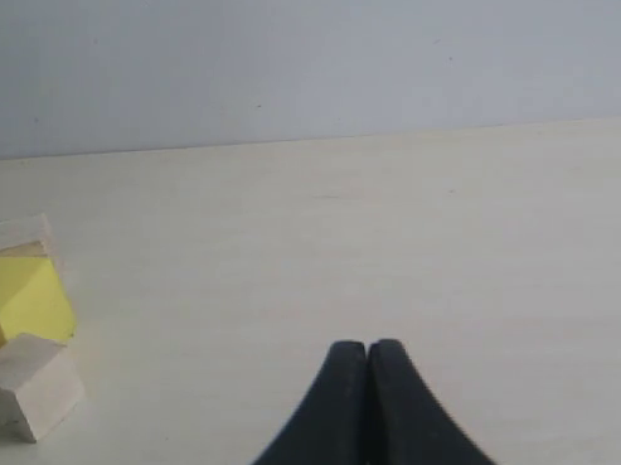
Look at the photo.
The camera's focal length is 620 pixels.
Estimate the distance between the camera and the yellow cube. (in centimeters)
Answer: 38.2 cm.
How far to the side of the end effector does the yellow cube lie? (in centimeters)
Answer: 21.1 cm left.
